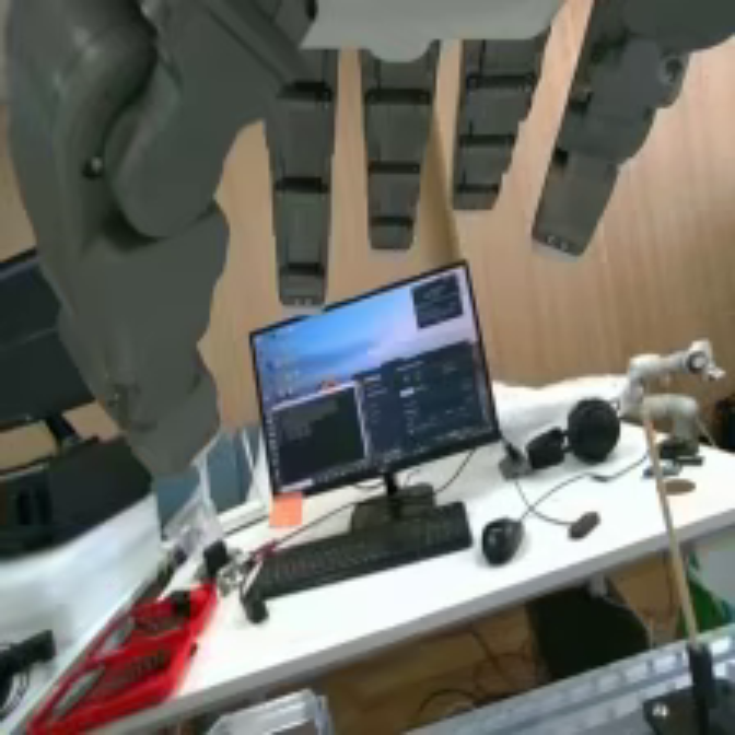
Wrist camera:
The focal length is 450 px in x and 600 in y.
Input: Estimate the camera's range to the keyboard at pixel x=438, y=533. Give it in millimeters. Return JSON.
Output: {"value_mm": 850}
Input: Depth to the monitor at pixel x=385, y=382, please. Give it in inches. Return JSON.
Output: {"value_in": 40.8}
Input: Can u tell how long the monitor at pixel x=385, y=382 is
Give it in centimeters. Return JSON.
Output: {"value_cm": 52.4}
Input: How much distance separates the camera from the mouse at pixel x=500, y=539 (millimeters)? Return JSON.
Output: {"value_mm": 732}
